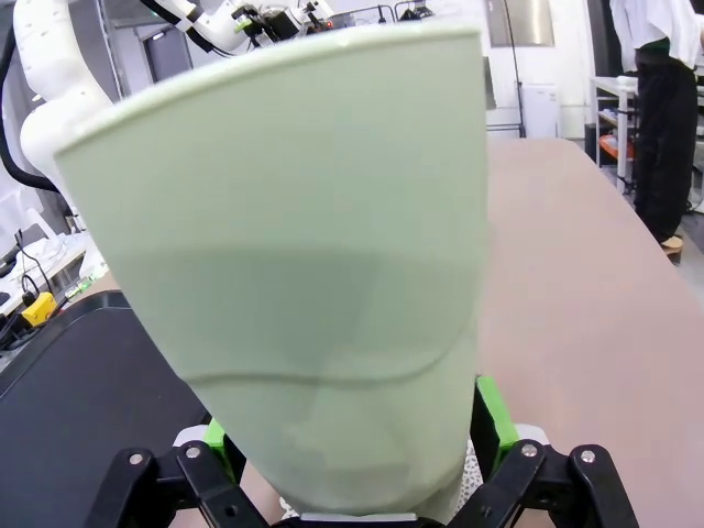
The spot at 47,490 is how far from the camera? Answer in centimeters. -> Its depth is about 15.7 cm.
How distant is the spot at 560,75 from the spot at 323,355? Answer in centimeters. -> 394.5 cm or so.
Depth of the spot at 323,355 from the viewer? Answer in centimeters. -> Looks like 6.8 cm.
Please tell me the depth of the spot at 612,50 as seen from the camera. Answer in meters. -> Roughly 2.766 m.
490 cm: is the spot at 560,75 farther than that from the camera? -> No.
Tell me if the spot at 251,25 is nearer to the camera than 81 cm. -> Yes.
